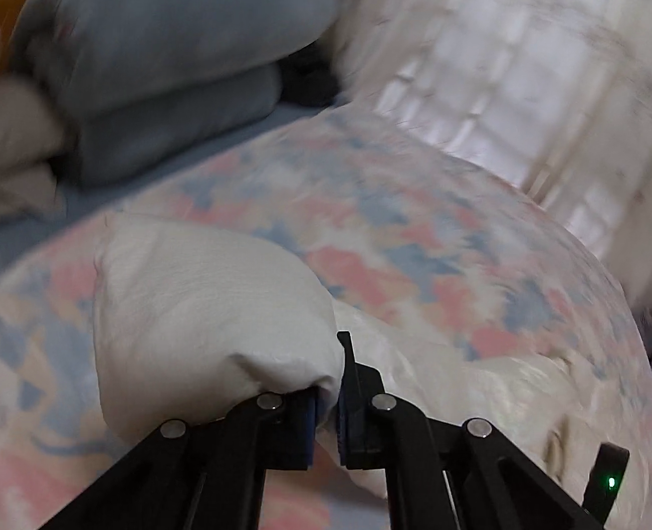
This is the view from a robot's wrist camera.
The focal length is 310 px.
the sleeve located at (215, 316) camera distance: 9 centimeters
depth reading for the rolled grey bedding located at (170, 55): 32 centimeters
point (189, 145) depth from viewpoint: 53 centimeters
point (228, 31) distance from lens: 36 centimeters
